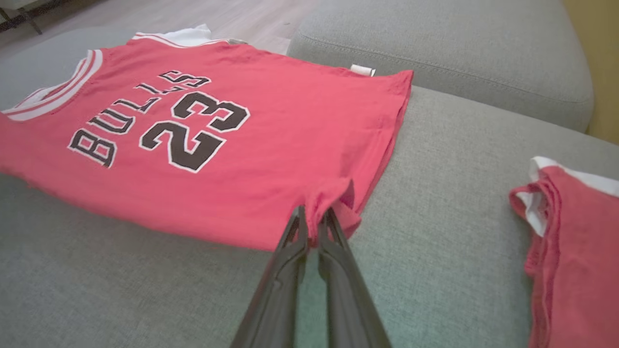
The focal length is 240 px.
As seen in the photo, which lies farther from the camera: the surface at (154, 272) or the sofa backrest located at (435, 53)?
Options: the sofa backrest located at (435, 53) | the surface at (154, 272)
the sofa backrest located at (435, 53)
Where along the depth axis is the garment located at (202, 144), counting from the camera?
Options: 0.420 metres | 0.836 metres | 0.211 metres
0.211 metres
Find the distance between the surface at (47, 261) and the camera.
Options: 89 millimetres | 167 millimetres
167 millimetres
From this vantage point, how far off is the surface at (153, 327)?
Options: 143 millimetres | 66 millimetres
143 millimetres
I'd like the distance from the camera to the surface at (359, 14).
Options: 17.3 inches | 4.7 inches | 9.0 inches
17.3 inches
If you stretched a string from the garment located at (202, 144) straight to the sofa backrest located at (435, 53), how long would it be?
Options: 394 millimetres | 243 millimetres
394 millimetres
